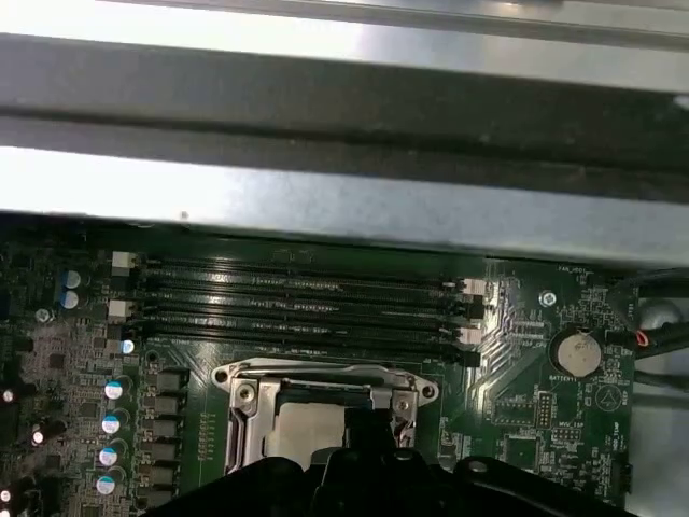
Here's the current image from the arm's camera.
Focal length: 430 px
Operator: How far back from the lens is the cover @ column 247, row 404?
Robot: 0.187m
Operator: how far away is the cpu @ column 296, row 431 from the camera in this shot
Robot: 0.185m
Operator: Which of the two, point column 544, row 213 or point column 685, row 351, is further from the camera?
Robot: point column 685, row 351
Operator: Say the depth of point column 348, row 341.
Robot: 0.192m
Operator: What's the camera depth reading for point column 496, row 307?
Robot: 0.195m
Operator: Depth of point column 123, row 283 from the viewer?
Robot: 0.175m
